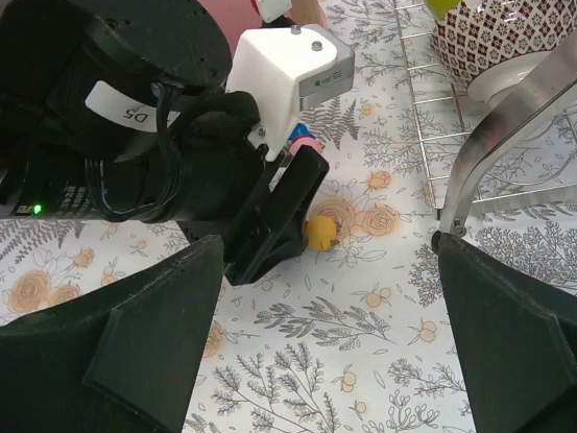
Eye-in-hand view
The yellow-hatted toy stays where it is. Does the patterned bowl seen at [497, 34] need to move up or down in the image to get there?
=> down
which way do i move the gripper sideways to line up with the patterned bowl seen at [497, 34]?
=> right
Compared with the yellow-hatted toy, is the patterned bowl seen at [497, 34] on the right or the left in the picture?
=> right
